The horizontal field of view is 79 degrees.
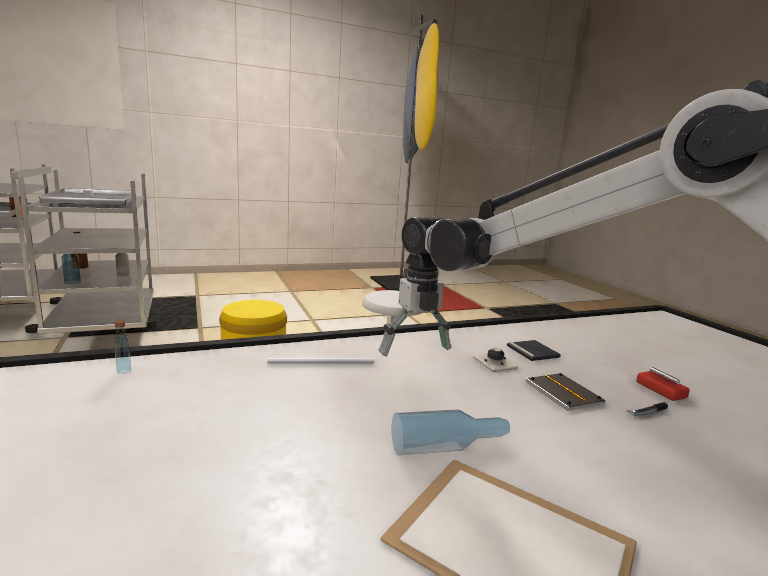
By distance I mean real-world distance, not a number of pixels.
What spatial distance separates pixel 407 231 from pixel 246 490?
0.584m

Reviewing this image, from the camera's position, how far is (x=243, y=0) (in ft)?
16.502

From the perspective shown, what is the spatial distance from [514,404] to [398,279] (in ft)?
15.068

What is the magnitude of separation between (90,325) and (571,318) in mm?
2846

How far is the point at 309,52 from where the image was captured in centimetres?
542.2

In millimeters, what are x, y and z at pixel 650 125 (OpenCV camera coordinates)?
(3353, -2045, 5834)

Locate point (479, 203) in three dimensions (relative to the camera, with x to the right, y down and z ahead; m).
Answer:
(1.413, -1.250, 6.861)

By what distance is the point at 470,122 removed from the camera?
6.450 meters

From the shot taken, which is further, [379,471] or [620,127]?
[620,127]

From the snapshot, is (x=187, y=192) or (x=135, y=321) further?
(x=187, y=192)

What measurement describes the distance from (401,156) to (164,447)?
5.660 m

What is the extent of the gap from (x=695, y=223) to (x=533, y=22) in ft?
11.356

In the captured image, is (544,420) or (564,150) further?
(564,150)

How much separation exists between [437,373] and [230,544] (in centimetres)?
80.6

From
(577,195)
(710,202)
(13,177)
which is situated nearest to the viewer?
(577,195)

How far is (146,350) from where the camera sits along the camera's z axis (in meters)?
1.422

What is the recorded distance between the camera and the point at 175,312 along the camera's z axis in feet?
13.870

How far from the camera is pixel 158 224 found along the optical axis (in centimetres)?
530.6

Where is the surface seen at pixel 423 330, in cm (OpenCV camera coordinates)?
(15.3, 16.4, 179.2)

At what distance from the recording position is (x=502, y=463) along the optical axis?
1.017 m

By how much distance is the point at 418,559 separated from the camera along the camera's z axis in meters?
0.747

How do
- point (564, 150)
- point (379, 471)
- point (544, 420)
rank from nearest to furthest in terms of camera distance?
1. point (379, 471)
2. point (544, 420)
3. point (564, 150)

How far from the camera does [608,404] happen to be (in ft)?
4.304
